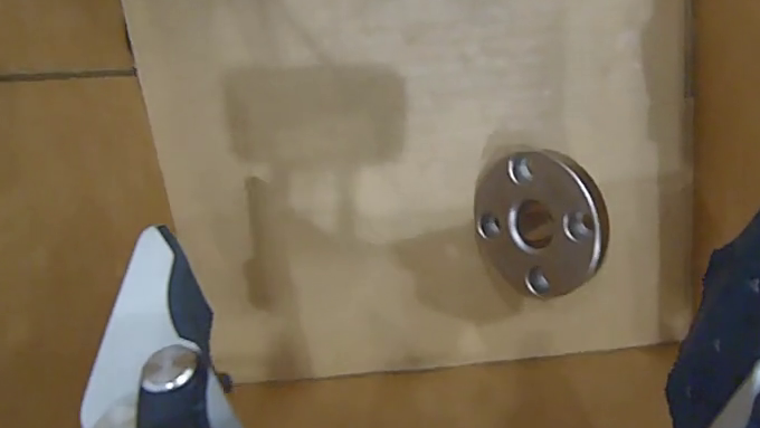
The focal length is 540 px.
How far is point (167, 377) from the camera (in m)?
0.080
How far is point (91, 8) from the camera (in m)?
0.185
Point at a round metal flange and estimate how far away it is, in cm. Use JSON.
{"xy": [541, 217], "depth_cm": 21.1}
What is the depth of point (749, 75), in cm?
16.8
